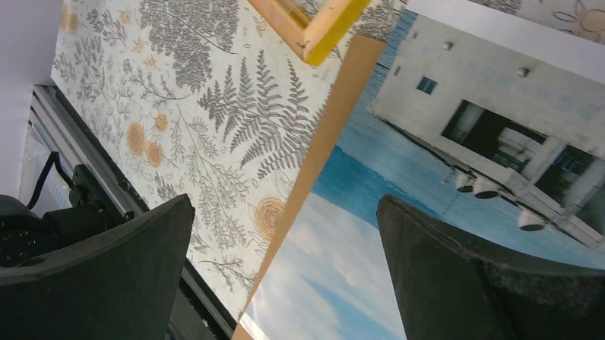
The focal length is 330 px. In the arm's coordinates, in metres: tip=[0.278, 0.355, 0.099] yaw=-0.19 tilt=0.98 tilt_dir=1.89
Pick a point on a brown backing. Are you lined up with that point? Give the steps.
Brown backing: pixel (366, 48)
Where the gripper would land if it went straight down: (362, 182)
Gap right in the image ≈ 0.003 m
Gap up in the image ≈ 0.087 m
Image right, in the arm's axes = (cos(yaw), sin(yaw)) = (cos(-0.19), sin(-0.19)) = (0.982, -0.189)
Image up, in the arm's axes = (-sin(yaw), cos(yaw)) = (0.189, 0.982)
Move = gap right × image right + gap up × image up = 0.003 × (0.982, -0.189) + 0.087 × (0.189, 0.982) = (0.019, 0.085) m
Goal = tip + move = (0.278, 0.355) + (0.019, 0.085) = (0.297, 0.440) m
Length of the move = √(0.019² + 0.085²) = 0.087 m
Lined up (within 0.02 m)? 0.087 ≥ 0.02, so no
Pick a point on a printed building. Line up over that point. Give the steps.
Printed building: pixel (496, 106)
Where the gripper would land if it went straight down: (362, 182)
Gap right in the image ≈ 0.075 m
Gap up in the image ≈ 0.046 m
Image right, in the arm's axes = (cos(yaw), sin(yaw)) = (cos(-0.19), sin(-0.19)) = (0.982, -0.189)
Image up, in the arm's axes = (-sin(yaw), cos(yaw)) = (0.189, 0.982)
Move = gap right × image right + gap up × image up = 0.075 × (0.982, -0.189) + 0.046 × (0.189, 0.982) = (0.082, 0.031) m
Goal = tip + move = (0.278, 0.355) + (0.082, 0.031) = (0.360, 0.386) m
Length of the move = √(0.082² + 0.031²) = 0.088 m
Already lined up (within 0.02 m)? 0.088 ≥ 0.02, so no
